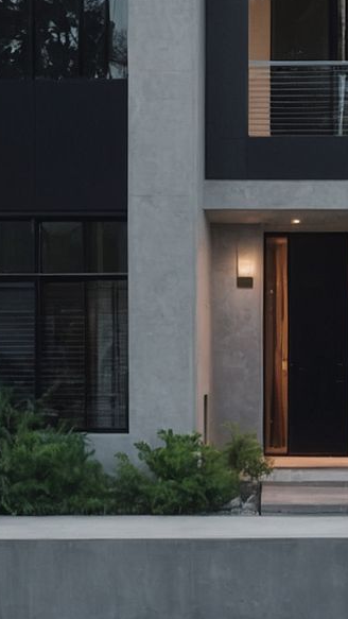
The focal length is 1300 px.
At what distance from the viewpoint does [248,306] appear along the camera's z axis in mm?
15808

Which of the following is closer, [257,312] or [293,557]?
[293,557]

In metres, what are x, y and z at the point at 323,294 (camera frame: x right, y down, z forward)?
(1.86, -0.19, 16.21)

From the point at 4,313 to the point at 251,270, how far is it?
375 cm

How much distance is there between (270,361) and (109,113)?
440cm

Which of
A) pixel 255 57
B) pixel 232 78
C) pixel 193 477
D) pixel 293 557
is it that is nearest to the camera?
pixel 293 557

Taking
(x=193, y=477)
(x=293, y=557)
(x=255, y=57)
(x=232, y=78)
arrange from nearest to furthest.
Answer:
1. (x=293, y=557)
2. (x=193, y=477)
3. (x=232, y=78)
4. (x=255, y=57)

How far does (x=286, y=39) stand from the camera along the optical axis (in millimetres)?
16908

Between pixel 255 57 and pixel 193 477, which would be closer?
pixel 193 477

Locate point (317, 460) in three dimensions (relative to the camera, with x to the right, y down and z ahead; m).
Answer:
(1.76, 1.83, 15.98)

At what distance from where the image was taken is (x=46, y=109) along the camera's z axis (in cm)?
1325

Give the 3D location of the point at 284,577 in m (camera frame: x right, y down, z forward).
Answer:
(0.80, 1.91, 9.46)

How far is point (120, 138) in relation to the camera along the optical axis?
13.1m

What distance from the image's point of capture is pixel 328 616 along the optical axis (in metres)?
9.42

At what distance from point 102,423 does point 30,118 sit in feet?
10.4

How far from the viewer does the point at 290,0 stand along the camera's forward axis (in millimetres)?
16913

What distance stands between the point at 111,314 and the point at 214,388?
307cm

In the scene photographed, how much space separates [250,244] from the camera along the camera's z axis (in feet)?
51.9

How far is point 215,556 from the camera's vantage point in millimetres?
9468

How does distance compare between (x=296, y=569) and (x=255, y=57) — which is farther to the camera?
(x=255, y=57)

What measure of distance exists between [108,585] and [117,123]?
17.3ft

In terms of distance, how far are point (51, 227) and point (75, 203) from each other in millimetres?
357

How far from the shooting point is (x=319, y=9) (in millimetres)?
16969
